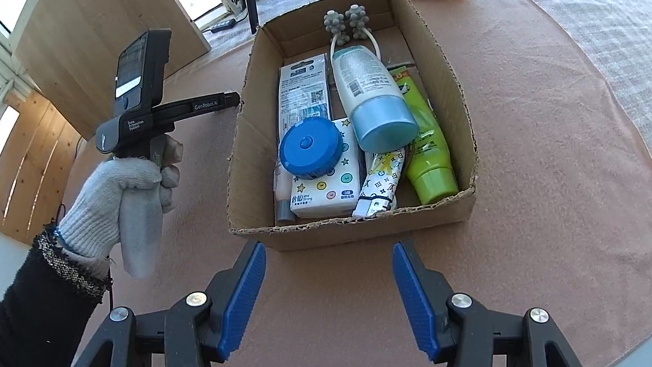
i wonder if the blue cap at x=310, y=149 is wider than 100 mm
no
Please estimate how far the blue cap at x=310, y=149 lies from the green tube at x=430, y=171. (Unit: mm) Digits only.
87
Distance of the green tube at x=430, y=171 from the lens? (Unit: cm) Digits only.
17.7
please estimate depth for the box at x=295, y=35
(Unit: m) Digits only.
0.313
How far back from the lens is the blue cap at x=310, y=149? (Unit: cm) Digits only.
20.2
